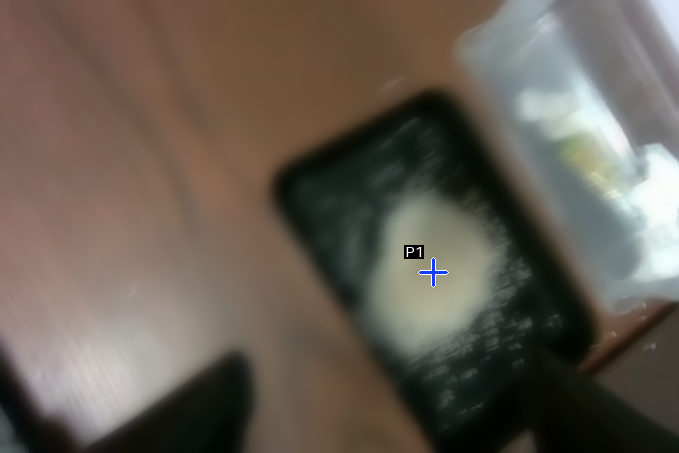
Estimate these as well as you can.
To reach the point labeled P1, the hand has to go right.
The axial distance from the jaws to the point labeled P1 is nine inches.
